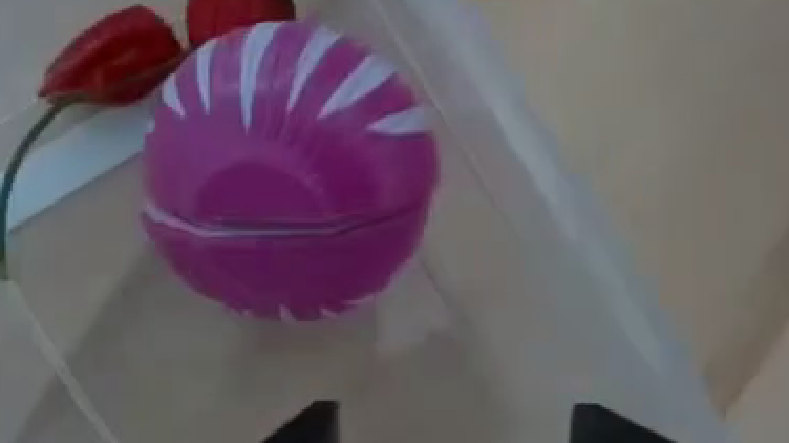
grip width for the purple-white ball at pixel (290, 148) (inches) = 1.9
